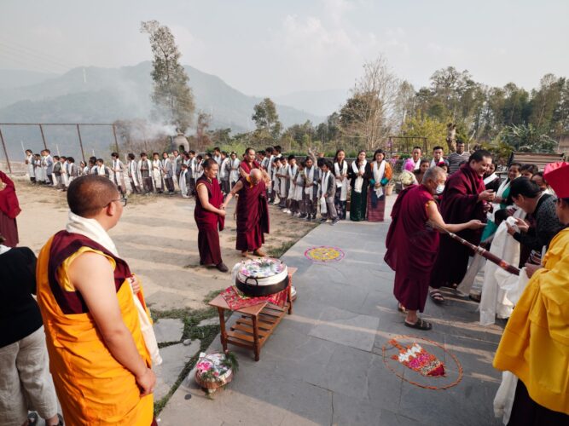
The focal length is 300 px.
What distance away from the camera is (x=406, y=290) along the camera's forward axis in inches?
139

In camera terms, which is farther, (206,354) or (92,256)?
(206,354)

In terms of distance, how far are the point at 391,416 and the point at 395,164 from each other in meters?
13.4

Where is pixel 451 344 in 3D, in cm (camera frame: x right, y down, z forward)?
(186, 146, 329)

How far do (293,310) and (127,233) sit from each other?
18.5 feet

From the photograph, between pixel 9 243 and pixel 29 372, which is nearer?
pixel 29 372

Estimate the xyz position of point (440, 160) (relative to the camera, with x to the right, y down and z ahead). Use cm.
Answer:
(366, -123, 694)

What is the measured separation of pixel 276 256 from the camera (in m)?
5.93

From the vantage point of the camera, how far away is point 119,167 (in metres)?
12.6

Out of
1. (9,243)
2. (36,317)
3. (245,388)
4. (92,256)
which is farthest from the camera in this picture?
(9,243)

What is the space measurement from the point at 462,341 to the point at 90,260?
146 inches

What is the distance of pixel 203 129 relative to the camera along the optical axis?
105ft

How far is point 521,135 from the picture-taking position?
19.3 metres

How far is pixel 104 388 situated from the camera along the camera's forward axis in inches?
61.4

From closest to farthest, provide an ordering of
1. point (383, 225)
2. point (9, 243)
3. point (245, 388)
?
point (245, 388)
point (9, 243)
point (383, 225)

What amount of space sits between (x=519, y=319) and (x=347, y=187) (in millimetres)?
6449

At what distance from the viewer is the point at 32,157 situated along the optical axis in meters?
15.2

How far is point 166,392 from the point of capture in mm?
2754

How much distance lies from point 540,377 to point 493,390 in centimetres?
129

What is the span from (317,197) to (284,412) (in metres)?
6.26

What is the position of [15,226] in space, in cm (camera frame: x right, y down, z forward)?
(-445, 22, 491)

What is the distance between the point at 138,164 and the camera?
1277cm

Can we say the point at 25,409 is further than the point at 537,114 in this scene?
No
